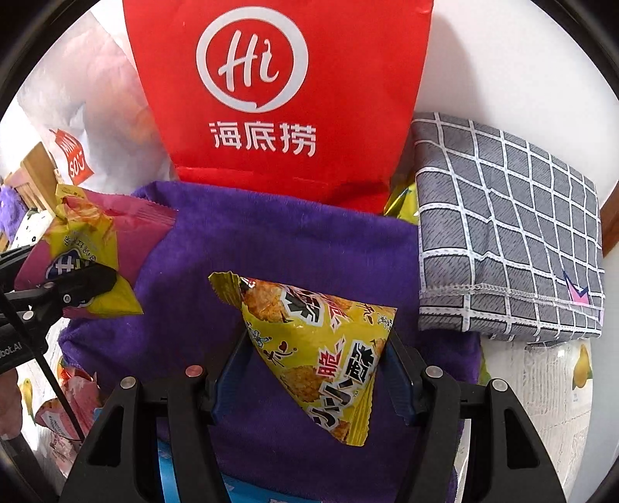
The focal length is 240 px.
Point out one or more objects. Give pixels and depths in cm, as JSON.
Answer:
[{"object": "grey checked cloth", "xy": [506, 232], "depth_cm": 16.1}, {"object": "red paper bag", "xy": [286, 97], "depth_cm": 13.2}, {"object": "yellow triangular snack packet", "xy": [321, 348], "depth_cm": 7.9}, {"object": "purple towel", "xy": [271, 248], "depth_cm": 21.2}]

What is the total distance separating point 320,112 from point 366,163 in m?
0.053

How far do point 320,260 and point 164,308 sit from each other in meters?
0.147

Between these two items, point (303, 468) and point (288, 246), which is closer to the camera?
point (303, 468)

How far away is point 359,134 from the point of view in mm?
149

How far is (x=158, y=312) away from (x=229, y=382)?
0.486 ft

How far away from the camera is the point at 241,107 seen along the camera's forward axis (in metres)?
0.144

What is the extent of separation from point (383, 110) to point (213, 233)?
18.5cm

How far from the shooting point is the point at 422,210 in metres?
0.175

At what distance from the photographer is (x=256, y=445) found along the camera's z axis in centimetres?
12.6

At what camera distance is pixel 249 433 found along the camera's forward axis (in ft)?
0.430

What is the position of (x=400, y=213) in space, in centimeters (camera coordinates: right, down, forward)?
(8.2, -4.8, 21.4)

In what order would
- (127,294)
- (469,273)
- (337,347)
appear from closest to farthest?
(337,347) → (127,294) → (469,273)

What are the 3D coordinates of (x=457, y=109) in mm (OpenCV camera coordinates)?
(169, -182, 199)

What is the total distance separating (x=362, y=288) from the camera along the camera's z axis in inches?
7.54

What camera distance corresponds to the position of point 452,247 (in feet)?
0.495

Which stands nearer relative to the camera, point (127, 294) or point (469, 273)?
point (127, 294)

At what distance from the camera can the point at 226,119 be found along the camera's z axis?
0.515ft
